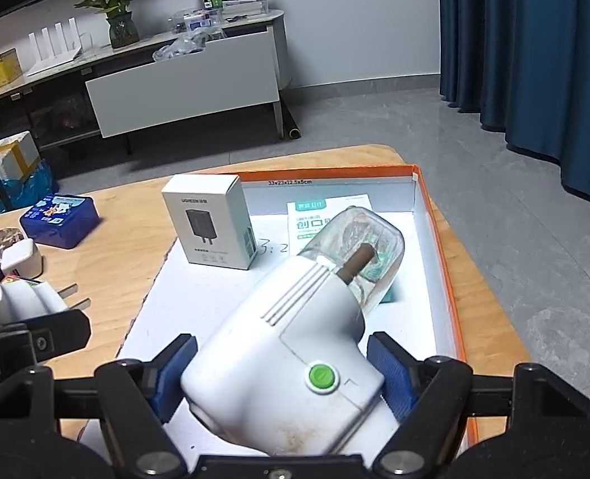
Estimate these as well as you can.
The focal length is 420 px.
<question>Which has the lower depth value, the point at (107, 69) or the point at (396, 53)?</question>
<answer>the point at (107, 69)</answer>
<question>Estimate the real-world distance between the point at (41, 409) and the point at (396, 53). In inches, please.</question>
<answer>~75.2 inches</answer>
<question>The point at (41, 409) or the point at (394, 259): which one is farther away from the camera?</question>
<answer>the point at (394, 259)</answer>
